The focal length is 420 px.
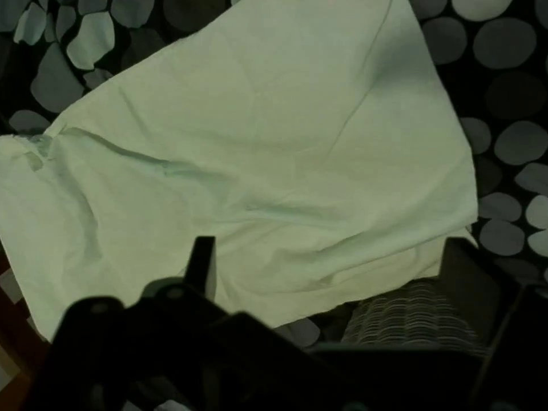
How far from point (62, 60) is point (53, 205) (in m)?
0.201

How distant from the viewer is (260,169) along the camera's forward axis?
19.09 inches

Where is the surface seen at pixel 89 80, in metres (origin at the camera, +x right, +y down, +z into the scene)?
(-0.233, -0.158, 0.516)

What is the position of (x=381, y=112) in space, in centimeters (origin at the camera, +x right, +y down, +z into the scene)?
(9.8, -8.6, 39.3)

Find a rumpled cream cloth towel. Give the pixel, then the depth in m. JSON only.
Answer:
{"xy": [279, 125], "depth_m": 0.437}

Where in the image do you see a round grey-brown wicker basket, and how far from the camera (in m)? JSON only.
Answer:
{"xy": [405, 313], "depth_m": 0.449}

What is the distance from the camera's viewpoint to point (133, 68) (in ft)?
1.586

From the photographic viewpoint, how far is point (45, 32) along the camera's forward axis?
1.904 ft

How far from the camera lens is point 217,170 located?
50.7cm

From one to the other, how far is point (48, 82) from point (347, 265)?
1.505 ft

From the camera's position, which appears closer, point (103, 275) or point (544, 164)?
point (544, 164)

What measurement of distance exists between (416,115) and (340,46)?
0.092 meters

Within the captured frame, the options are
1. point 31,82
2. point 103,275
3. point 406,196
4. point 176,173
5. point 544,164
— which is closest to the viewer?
point 544,164

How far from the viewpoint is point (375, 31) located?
1.205 ft

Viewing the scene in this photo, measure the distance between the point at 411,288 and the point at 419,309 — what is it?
0.040 metres

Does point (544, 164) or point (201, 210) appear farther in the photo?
point (201, 210)

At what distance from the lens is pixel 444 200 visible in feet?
1.325

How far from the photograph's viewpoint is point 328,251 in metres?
0.483

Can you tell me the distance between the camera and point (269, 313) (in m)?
0.585
